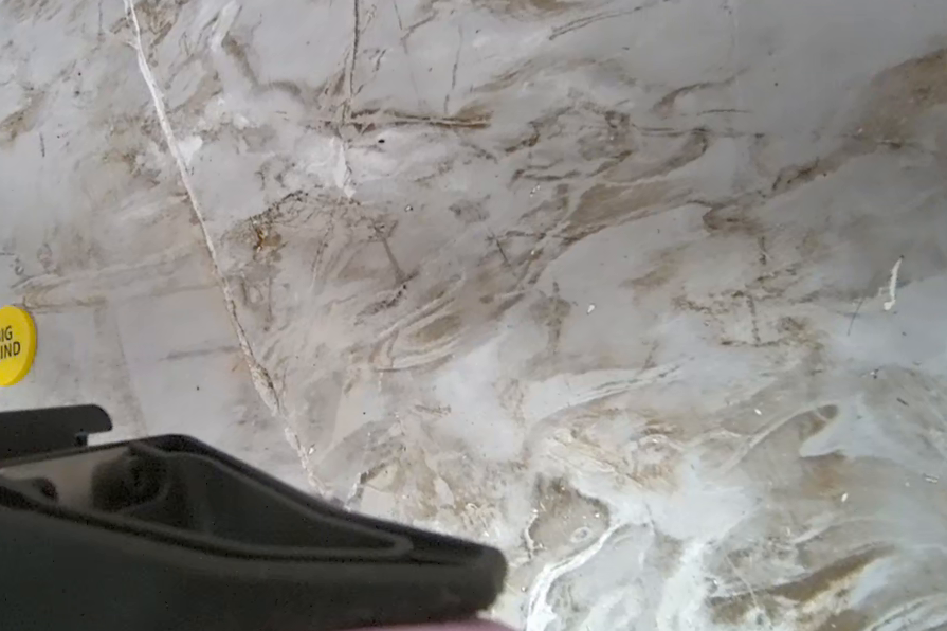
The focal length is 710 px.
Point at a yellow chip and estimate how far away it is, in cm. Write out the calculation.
Pixel: (7, 341)
Edges: (7, 306), (7, 385)
Size in pixels = 385 - 306 = 79 px
Real size: about 5.0 cm
Distance from the camera = focal length * real size / size in pixels = 710 * 5.0 / 79 = 44.9 cm
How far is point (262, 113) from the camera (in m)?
0.410
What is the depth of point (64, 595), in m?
0.089
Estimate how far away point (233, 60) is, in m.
0.424
